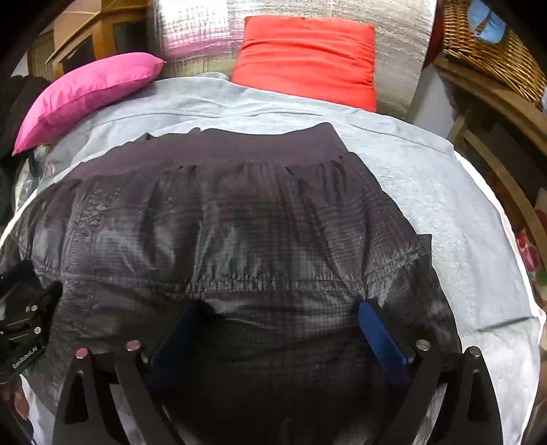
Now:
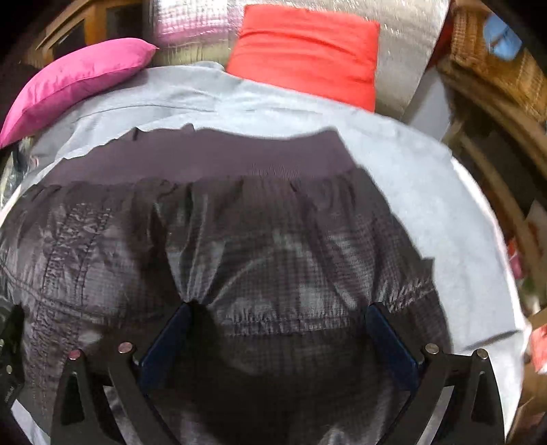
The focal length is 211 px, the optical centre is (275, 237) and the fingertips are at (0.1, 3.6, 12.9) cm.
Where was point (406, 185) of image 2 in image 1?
[405, 172]
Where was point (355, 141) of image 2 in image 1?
[352, 135]
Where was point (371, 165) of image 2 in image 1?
[368, 155]
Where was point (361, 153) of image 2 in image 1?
[358, 145]
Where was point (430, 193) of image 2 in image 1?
[430, 180]
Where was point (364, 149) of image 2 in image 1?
[361, 142]
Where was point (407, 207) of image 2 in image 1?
[405, 191]
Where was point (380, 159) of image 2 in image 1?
[378, 150]
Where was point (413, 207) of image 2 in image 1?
[412, 191]
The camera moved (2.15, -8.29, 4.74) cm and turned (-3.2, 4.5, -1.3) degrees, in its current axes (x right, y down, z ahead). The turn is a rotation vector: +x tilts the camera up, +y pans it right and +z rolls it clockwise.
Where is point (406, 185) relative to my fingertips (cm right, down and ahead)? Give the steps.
In image 1: (405, 172)
Lens distortion: too large to triangulate
Depth by eye ≈ 23.0 cm
Right of the camera ≈ 17.0 cm
Down from the camera ≈ -6.9 cm
Offset = (right, down, depth) - fingertips = (17.0, -6.9, 23.0) - (0.1, 3.6, 12.9) = (16.9, -10.5, 10.1) cm
Between the fingers? no
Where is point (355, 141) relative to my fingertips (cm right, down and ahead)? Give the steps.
In image 1: (352, 135)
Lens distortion: too large to triangulate
Depth by eye ≈ 26.9 cm
Right of the camera ≈ 11.6 cm
Down from the camera ≈ -14.1 cm
Offset = (right, down, depth) - fingertips = (11.6, -14.1, 26.9) - (0.1, 3.6, 12.9) = (11.5, -17.7, 14.0) cm
Between the fingers? no
